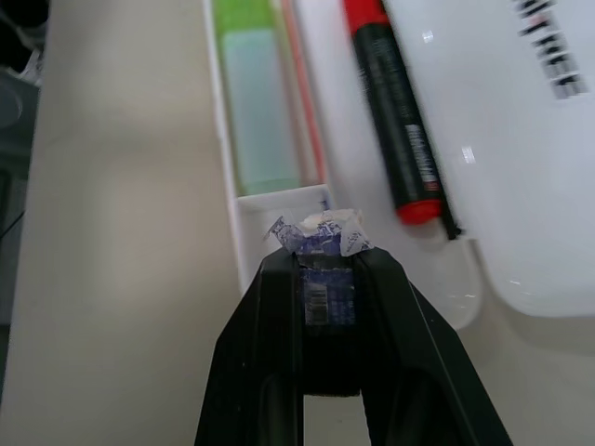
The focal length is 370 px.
pixel x=325, y=203 depth - 15 centimetres.
pixel x=37, y=167 depth estimate - 17 centimetres.
pixel x=328, y=126 camera distance - 17 centimetres.
true distance pixel x=328, y=126 to pixel x=414, y=88 - 4 centimetres.
closer to viewer pixel x=318, y=228 vs pixel x=414, y=88 - Pixel x=318, y=228.
3D distance between pixel x=325, y=203 and pixel x=37, y=167 - 13 centimetres.
